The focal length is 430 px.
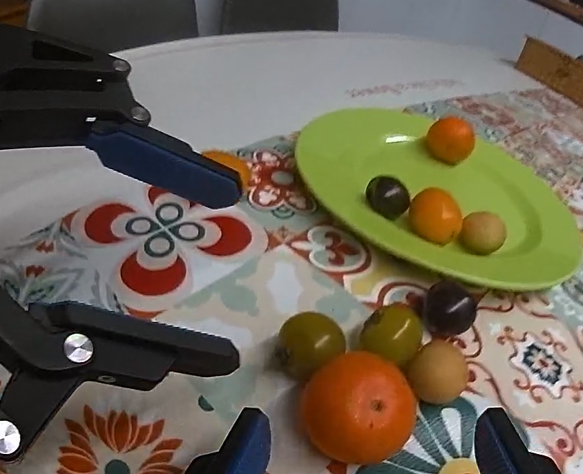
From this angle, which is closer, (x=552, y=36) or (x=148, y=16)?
(x=148, y=16)

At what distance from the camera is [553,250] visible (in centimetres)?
25.4

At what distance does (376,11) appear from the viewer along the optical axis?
57.25 inches

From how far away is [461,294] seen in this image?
0.193 meters

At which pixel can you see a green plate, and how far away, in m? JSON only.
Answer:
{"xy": [532, 233], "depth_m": 0.279}

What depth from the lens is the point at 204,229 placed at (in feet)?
0.785

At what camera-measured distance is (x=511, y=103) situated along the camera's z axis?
60.5cm

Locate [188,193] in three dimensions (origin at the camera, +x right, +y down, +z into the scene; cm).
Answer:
(-3.9, -1.7, 15.7)

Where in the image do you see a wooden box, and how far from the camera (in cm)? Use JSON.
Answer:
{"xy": [566, 76], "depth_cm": 81.7}

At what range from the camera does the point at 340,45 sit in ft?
2.098

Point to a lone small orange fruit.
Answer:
(228, 162)

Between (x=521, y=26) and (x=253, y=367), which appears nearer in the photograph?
(x=253, y=367)

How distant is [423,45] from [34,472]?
3.022 feet

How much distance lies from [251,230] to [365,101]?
26.7 cm

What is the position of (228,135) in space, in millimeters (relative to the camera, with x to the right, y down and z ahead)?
(-51, -81, 332)

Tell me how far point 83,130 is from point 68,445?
0.113 m

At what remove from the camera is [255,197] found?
270 millimetres

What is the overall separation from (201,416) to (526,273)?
193 mm

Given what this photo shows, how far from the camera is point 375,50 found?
673 mm

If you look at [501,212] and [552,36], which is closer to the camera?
[501,212]
